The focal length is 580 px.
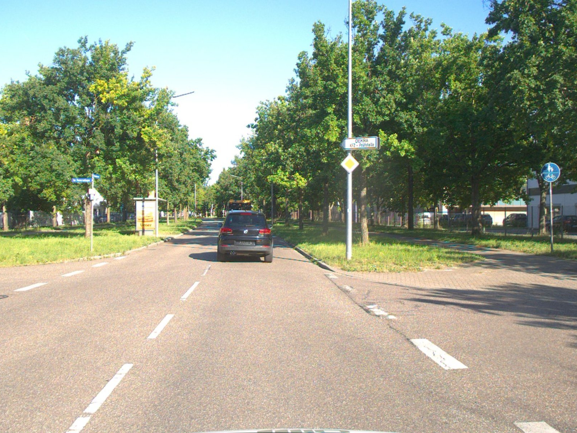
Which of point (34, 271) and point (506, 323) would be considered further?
point (34, 271)

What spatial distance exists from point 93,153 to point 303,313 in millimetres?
22534

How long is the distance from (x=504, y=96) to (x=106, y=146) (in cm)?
1713

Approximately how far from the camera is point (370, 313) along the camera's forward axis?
9477 millimetres

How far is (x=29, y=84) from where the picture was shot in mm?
26377

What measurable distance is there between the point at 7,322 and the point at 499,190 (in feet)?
106

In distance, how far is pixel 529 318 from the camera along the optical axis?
29.2 ft

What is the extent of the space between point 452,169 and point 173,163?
66.1ft

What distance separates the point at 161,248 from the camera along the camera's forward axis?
2699 centimetres

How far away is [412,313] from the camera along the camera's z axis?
30.5 ft

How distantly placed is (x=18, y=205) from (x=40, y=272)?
47.2 meters

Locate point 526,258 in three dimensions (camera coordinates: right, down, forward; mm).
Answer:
(7405, 1257, 18338)

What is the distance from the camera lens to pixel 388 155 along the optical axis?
22.7 m

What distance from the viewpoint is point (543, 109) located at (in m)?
18.7

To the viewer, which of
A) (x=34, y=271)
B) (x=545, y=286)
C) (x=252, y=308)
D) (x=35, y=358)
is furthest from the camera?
(x=34, y=271)

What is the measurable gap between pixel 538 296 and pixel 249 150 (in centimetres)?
5108

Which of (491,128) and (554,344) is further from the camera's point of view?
(491,128)

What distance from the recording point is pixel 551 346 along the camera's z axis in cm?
692

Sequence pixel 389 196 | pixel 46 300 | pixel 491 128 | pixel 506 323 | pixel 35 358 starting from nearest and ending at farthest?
pixel 35 358 → pixel 506 323 → pixel 46 300 → pixel 491 128 → pixel 389 196

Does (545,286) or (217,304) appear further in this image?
(545,286)

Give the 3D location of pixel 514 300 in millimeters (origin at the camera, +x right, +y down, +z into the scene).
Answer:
(4305, 1512, 11207)

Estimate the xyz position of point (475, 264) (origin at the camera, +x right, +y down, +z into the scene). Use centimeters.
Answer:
(551, 135, 1735)

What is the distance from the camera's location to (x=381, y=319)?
29.2 ft
